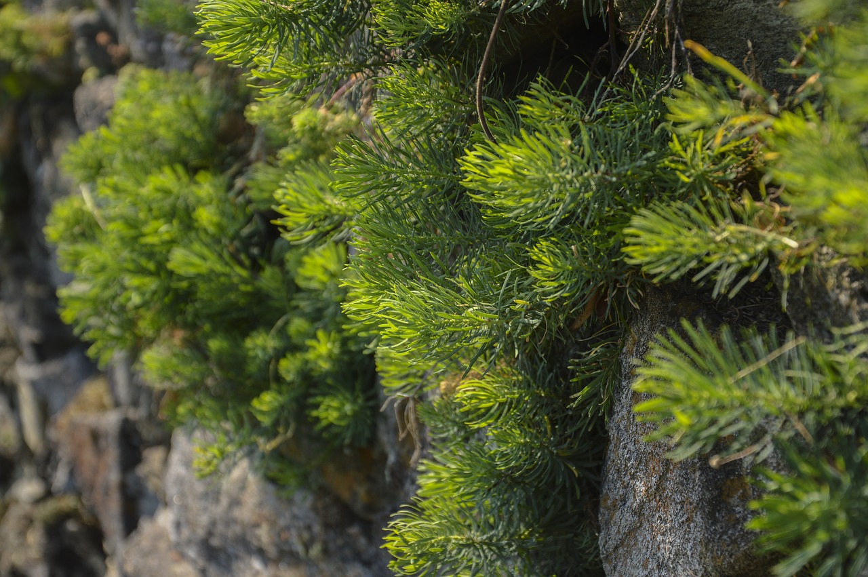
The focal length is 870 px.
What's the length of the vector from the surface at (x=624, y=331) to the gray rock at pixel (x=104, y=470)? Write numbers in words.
Five hundred ninety-seven millimetres.
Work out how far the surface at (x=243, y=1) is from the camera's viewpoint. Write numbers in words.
Three hundred seventy-three millimetres.
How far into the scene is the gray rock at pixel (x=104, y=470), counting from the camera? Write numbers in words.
Eight hundred eleven millimetres.
